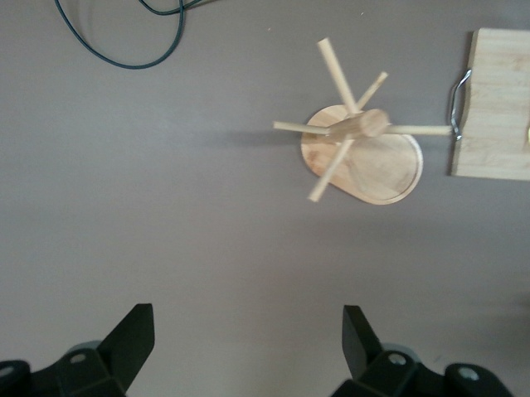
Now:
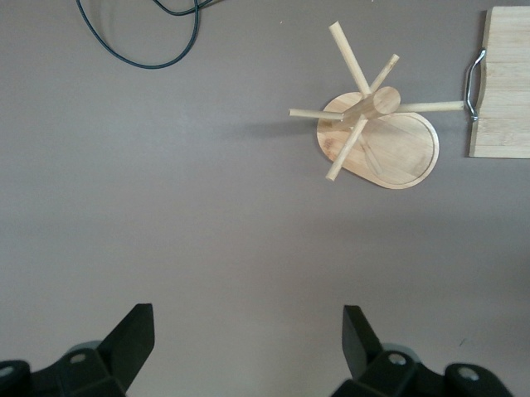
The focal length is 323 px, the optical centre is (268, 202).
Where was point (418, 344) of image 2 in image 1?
hidden
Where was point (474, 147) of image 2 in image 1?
[456, 166]
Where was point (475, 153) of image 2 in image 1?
[457, 172]
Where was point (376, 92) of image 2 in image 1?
[363, 113]
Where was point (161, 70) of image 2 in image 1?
[141, 71]
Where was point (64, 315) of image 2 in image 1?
[27, 324]
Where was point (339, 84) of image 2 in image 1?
[325, 96]
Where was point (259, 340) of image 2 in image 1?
[234, 353]
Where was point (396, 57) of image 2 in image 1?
[385, 75]
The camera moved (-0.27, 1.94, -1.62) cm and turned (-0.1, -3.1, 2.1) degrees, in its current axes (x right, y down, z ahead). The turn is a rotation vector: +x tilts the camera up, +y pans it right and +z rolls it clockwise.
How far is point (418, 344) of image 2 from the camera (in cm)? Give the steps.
Same point in image 1: hidden, so can't triangulate
Estimated depth ≈ 62.6 cm
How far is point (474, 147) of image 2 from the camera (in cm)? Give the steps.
Same point in image 1: (456, 166)
Lens distortion: small
Without the rotation = (456, 166) rotated by (0.1, 3.1, -2.1) degrees = (479, 157)
Parallax in y = 157 − 147 = 10 px
Pixels from centre = 157 − 202 = -45 px
Depth = (focal length × move down − pixels from centre × move ahead) / parallax = (323 × 1.94 − (-45) × (-1.62)) / 10 = (626.62 − 72.9) / 10 = 553.72 / 10 = 55.4 cm
